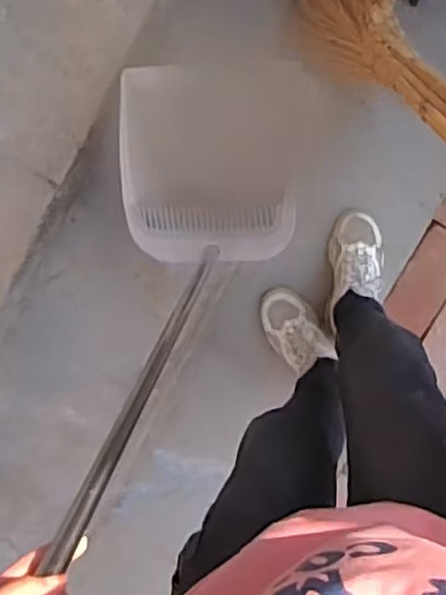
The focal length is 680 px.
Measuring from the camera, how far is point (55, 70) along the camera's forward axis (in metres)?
1.066

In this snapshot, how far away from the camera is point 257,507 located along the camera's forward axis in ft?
2.585

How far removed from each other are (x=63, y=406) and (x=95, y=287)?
0.756 ft

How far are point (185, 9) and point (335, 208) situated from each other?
45.3cm

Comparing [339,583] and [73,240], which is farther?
[73,240]

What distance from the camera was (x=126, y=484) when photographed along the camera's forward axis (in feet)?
4.829

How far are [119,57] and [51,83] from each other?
0.113 metres

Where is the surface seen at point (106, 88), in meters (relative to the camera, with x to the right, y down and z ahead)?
(-0.184, -0.338, 1.078)

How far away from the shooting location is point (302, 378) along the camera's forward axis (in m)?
1.256

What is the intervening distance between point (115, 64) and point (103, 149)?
17.0 centimetres

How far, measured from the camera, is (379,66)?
769 mm

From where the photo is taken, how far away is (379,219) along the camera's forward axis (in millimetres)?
1289

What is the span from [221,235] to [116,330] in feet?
1.307

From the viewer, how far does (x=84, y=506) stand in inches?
22.18

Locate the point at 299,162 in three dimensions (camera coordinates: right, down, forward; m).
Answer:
(0.142, -0.253, 1.232)

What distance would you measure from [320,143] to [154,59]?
1.117 feet

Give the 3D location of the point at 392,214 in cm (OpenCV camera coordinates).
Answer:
(32.9, -16.3, 128.5)

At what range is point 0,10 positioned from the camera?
3.374ft

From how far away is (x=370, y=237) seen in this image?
1256mm
